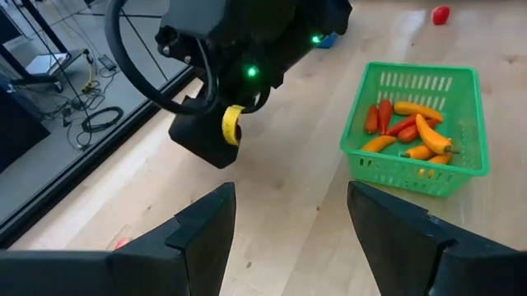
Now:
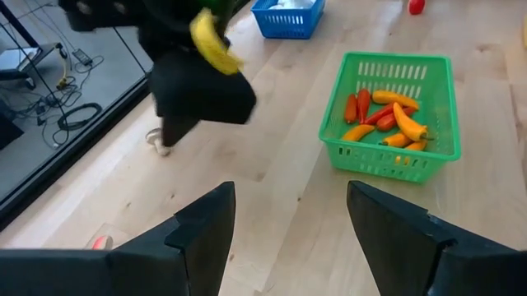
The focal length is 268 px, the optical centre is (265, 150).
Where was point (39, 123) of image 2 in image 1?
[64, 125]
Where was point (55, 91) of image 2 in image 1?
[81, 95]
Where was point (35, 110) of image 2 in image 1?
[62, 112]
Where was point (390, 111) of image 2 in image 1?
[413, 122]
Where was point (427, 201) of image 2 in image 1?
[451, 216]
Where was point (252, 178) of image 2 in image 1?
[271, 186]
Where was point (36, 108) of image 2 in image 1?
[63, 111]
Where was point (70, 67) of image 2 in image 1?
[95, 71]
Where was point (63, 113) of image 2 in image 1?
[87, 115]
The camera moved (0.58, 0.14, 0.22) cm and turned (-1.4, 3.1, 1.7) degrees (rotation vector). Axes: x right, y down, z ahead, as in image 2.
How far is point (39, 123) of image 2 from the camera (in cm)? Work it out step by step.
Same point in image 1: (64, 125)
Lens distortion: small
Corrected for the turn = (64, 125) rotated by (1.4, -3.1, -1.7) degrees = (39, 124)
Disparity in y = 124 - 123 = 1 px, too small to triangulate
Depth ≈ 201.2 cm
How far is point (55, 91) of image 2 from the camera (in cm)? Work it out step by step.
Same point in image 1: (81, 95)
Lens distortion: small
Corrected for the turn = (81, 95) rotated by (1.4, -3.1, -1.7) degrees = (56, 92)
Disparity in x = 56 - 55 = 1 px, too small to triangulate
Depth ≈ 230.1 cm
